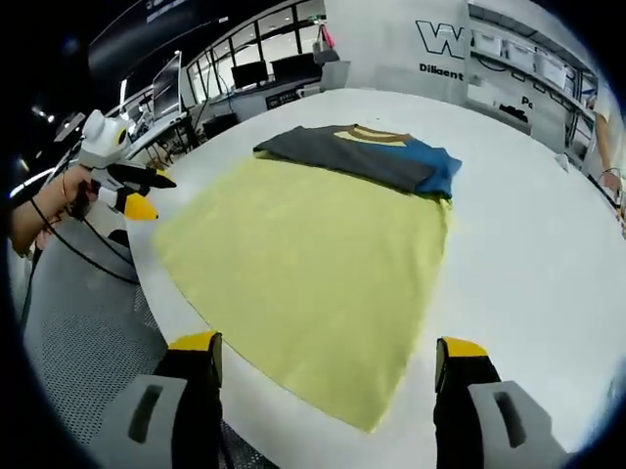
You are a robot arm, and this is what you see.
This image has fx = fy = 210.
Give me the depth of the spot at (153, 277). No need to be exact.
10 inches

depth of the spot at (322, 365)
No need to be exact.
6 inches

Report the depth value at the spot at (259, 374). No need to be exact.
6 inches

I'm trying to figure out if the spot at (488, 305) or the spot at (467, 230) is closer to the camera. Which?
the spot at (488, 305)

Along the viewing direction, how far away is the spot at (181, 313)? No need to be exact.
8 inches

